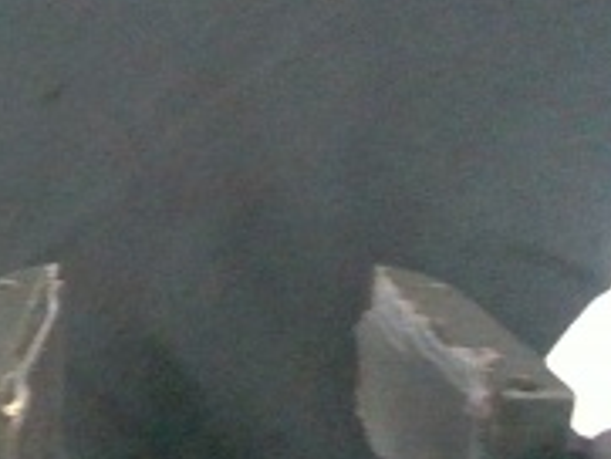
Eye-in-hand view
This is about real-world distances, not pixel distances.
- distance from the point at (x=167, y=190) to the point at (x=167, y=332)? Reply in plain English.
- Close to 3.5 cm.
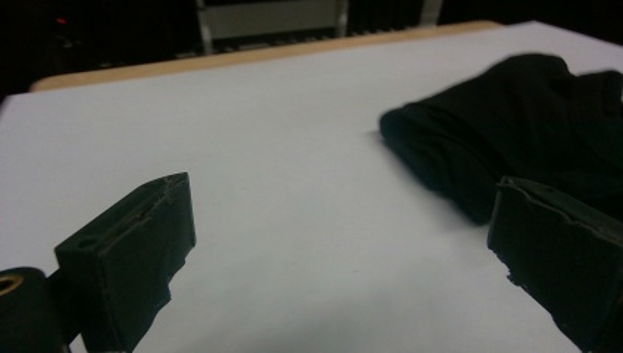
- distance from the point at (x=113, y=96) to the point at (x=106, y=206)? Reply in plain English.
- Close to 17.1 cm.
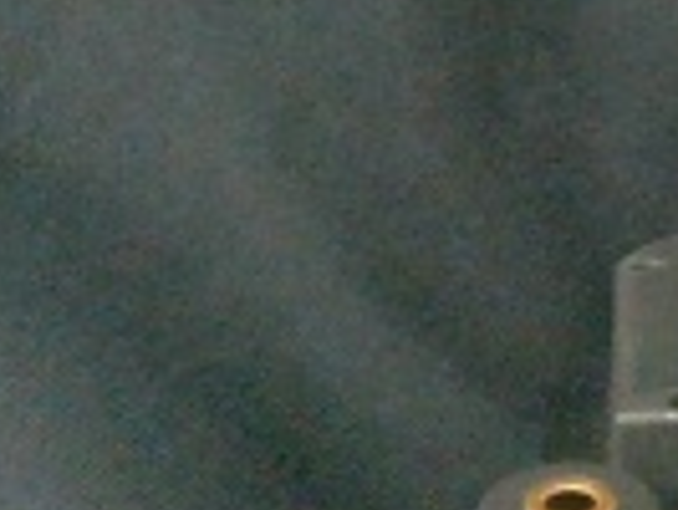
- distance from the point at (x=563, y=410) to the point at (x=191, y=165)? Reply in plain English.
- Close to 5.2 cm.
